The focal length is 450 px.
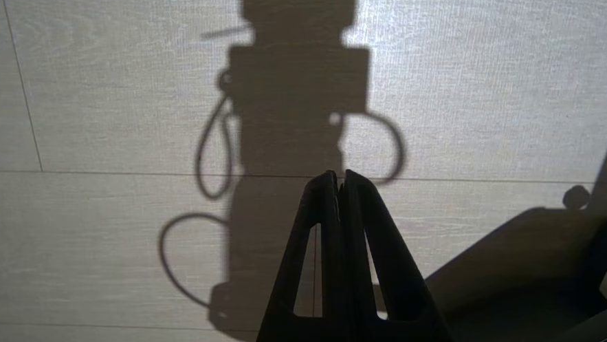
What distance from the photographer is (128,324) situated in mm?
520

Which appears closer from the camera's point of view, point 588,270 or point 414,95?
point 414,95

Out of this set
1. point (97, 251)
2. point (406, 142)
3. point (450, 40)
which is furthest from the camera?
point (97, 251)

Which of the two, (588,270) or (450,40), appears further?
(588,270)

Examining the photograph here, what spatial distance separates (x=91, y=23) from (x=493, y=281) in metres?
0.49

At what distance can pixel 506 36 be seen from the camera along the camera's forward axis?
0.41 meters

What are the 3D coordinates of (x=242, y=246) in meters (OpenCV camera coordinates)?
(-0.067, 0.082, 0.480)

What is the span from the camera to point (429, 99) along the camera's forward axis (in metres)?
0.43

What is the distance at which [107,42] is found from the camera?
1.365 ft

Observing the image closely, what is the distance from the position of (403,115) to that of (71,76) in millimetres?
319

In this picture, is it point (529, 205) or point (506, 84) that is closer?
point (506, 84)

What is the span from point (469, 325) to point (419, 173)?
0.550 ft

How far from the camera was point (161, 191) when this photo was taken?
18.20 inches

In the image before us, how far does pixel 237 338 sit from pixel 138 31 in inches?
13.90

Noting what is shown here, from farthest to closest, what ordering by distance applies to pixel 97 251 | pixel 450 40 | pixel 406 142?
pixel 97 251 → pixel 406 142 → pixel 450 40

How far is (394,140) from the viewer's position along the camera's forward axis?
1.447 feet

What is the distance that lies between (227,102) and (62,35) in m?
0.16

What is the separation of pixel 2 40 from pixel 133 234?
0.726 feet

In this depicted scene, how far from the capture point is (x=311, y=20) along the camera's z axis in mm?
407

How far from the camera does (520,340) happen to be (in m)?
0.40

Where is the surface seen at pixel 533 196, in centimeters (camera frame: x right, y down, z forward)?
(23.6, 2.7, 45.7)

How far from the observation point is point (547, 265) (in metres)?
0.48

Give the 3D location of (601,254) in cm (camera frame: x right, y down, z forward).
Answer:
(29.8, 8.4, 43.9)
